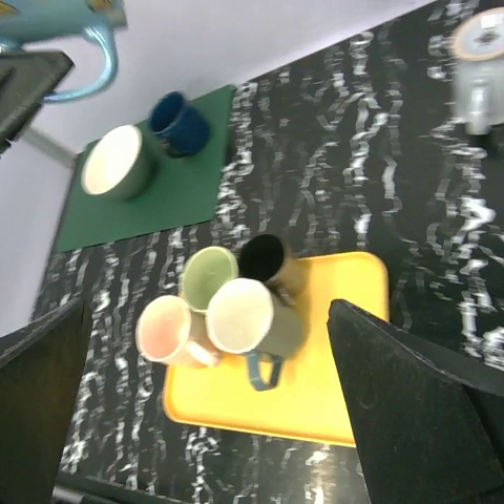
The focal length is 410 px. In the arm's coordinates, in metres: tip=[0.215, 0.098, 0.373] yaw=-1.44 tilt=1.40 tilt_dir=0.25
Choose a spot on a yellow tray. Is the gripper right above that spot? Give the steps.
Yellow tray: pixel (306, 408)
Where the gripper would land: (420, 415)
Error right in the picture: about -0.120 m
Error up in the picture: about 0.017 m
Picture right, in the arm's axes = (cos(yaw), sin(yaw)) = (cos(-1.44), sin(-1.44)) = (0.130, -0.991)
Picture up, in the arm's axes = (-sin(yaw), cos(yaw)) = (0.991, 0.130)
Move = error right * picture right + error up * picture up = -0.120 * (0.130, -0.991) + 0.017 * (0.991, 0.130) = (0.001, 0.121) m
Target = tip + move = (0.215, 0.098) + (0.001, 0.121) = (0.216, 0.219) m
Length of the move = sqrt(0.001^2 + 0.121^2) = 0.121 m
Lined up (within 0.02 m)? 0.121 >= 0.02, so no
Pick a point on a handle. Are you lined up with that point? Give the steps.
Handle: pixel (254, 356)
Where the gripper would land: (420, 415)
Error right in the picture: about -0.128 m
Error up in the picture: about 0.059 m
Picture right, in the arm's axes = (cos(yaw), sin(yaw)) = (cos(-1.44), sin(-1.44)) = (0.130, -0.991)
Picture up, in the arm's axes = (-sin(yaw), cos(yaw)) = (0.991, 0.130)
Move = error right * picture right + error up * picture up = -0.128 * (0.130, -0.991) + 0.059 * (0.991, 0.130) = (0.042, 0.135) m
Target = tip + move = (0.215, 0.098) + (0.042, 0.135) = (0.257, 0.233) m
Length of the move = sqrt(0.042^2 + 0.135^2) = 0.141 m
Lined up (within 0.02 m)? 0.141 >= 0.02, so no
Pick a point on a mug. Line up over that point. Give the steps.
Mug: pixel (249, 324)
Where the gripper would land: (420, 415)
Error right in the picture: about -0.130 m
Error up in the picture: about 0.093 m
Picture right, in the arm's axes = (cos(yaw), sin(yaw)) = (cos(-1.44), sin(-1.44)) = (0.130, -0.991)
Picture up, in the arm's axes = (-sin(yaw), cos(yaw)) = (0.991, 0.130)
Move = error right * picture right + error up * picture up = -0.130 * (0.130, -0.991) + 0.093 * (0.991, 0.130) = (0.075, 0.141) m
Target = tip + move = (0.215, 0.098) + (0.075, 0.141) = (0.290, 0.239) m
Length of the move = sqrt(0.075^2 + 0.141^2) = 0.160 m
Lined up to begin with (within 0.02 m)? 0.160 >= 0.02, so no
